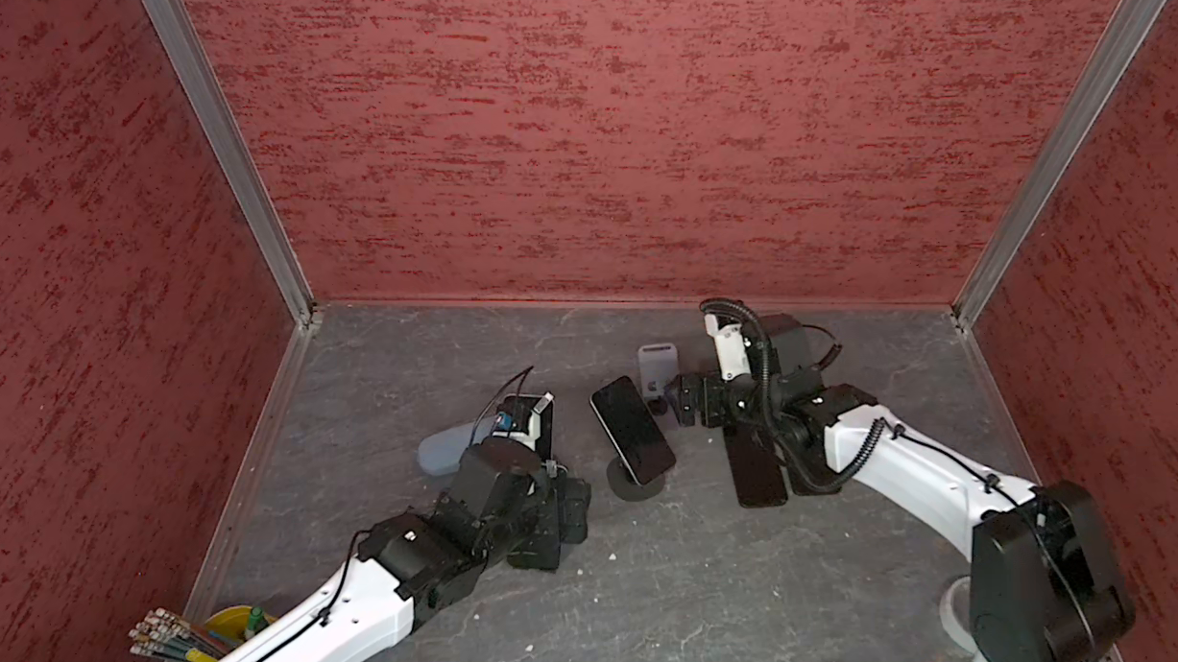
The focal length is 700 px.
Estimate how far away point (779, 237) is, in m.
1.14
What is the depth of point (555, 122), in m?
0.98
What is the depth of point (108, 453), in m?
0.78
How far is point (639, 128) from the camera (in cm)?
99.1
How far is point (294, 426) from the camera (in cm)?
107.8
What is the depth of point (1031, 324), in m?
1.10
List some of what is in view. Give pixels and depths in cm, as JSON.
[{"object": "dark round stand", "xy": [624, 484], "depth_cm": 97.1}]
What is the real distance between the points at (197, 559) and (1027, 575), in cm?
100.3
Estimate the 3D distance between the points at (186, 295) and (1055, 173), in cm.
124.4
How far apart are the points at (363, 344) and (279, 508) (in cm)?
31.6
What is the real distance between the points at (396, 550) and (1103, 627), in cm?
52.7
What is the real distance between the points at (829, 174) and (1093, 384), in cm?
46.9
